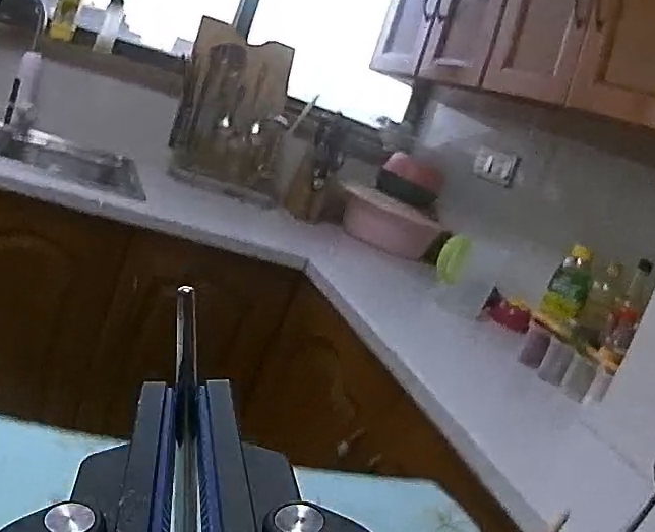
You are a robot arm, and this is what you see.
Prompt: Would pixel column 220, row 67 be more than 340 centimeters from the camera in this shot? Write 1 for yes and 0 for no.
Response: 0

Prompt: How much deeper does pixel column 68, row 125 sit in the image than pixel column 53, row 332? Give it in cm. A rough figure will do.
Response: about 39 centimeters

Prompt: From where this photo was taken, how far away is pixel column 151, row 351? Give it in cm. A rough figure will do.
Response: about 116 centimeters

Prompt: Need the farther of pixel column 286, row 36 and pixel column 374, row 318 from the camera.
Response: pixel column 286, row 36

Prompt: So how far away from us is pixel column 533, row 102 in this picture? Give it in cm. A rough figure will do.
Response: about 116 centimeters

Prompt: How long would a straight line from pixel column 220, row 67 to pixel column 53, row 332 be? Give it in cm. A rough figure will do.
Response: about 75 centimeters

